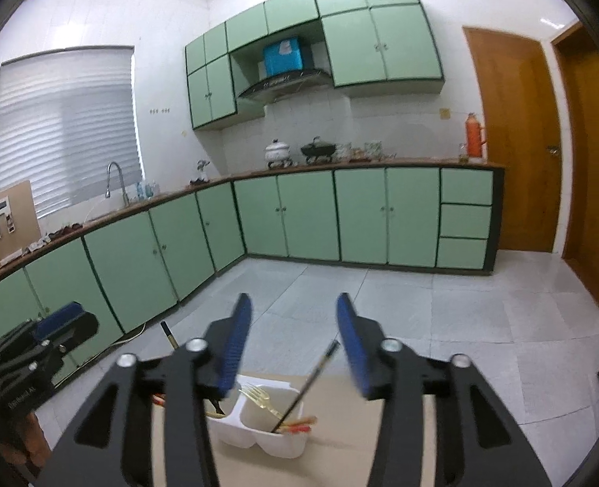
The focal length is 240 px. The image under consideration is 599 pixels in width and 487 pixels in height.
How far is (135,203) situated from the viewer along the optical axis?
1629 mm

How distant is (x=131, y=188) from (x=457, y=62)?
294.4 centimetres

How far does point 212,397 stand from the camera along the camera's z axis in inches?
2.75

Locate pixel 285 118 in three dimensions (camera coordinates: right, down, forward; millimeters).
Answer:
(-129, -1217, 2151)

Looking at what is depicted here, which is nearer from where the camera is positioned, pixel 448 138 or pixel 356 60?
pixel 356 60

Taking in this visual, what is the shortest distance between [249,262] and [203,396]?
2175 millimetres

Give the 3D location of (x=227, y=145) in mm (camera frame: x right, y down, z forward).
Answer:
(-827, -1137, 2566)

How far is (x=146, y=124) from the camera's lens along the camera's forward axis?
1.679 m

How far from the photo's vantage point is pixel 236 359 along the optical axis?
0.091 metres

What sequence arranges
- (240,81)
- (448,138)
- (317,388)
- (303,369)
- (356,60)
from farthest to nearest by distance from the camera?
(240,81)
(448,138)
(356,60)
(303,369)
(317,388)

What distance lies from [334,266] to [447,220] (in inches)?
37.12

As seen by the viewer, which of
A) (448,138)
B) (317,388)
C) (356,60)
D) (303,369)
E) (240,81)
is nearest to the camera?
(317,388)

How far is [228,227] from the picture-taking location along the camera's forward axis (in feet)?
6.776

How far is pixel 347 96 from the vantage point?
5.878ft

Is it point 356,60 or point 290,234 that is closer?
point 356,60

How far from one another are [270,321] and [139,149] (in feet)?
5.917

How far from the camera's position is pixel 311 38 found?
155.4 centimetres

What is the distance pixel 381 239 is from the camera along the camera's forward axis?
165.5 cm

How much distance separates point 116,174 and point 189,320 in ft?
4.251

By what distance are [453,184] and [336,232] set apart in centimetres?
91.7

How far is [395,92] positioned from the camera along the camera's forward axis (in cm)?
154.3

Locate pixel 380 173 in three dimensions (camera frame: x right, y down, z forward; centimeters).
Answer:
(53.3, -45.5, 147.6)

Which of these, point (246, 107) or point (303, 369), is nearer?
point (303, 369)
